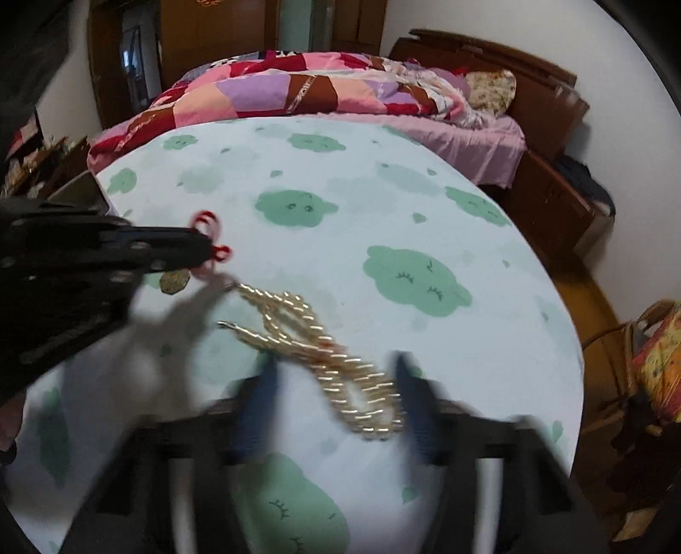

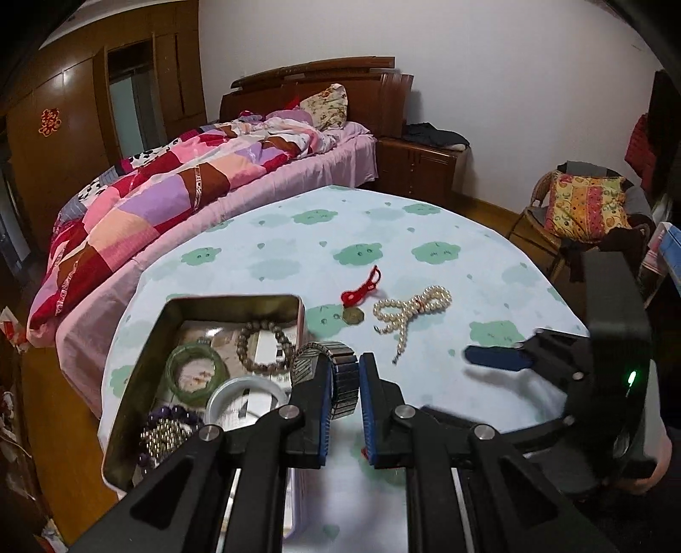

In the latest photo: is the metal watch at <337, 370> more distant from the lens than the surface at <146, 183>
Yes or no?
No.
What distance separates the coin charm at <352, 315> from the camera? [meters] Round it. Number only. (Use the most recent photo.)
0.27
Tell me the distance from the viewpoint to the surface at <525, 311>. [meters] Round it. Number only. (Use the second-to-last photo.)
0.14
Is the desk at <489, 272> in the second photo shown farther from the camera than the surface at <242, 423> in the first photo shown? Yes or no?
Yes.
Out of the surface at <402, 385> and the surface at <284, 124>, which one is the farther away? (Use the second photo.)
surface at <284, 124>
